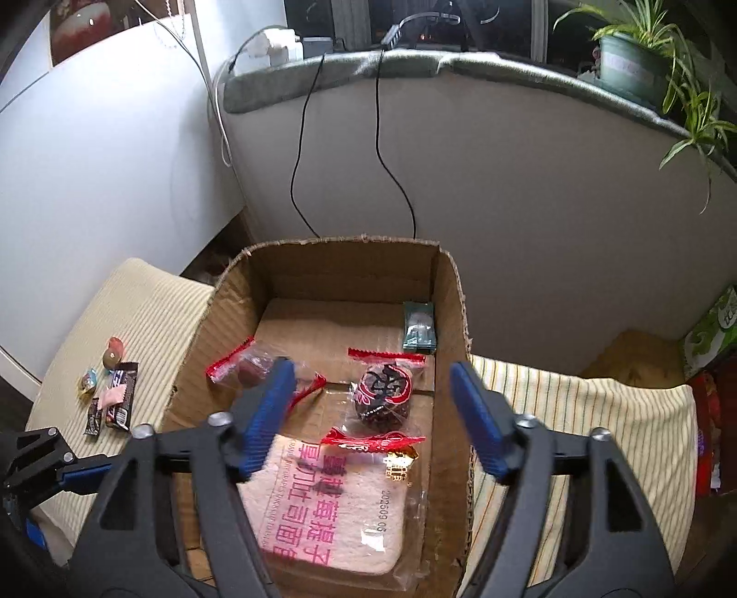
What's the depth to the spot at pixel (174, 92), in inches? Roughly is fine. 13
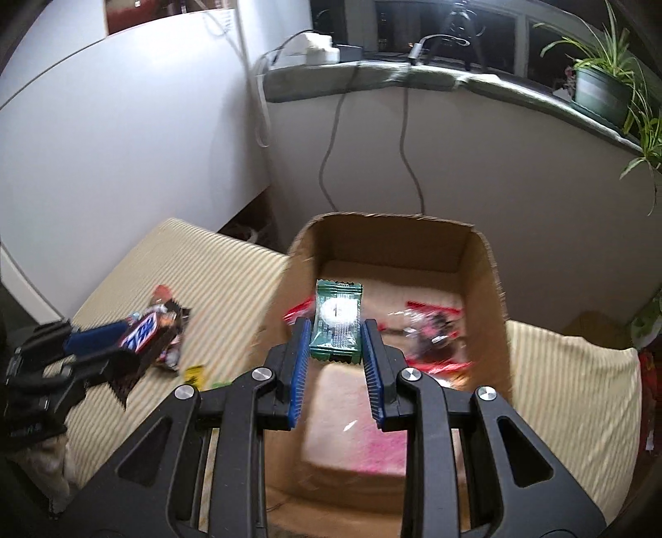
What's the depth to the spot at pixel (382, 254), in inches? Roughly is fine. 10
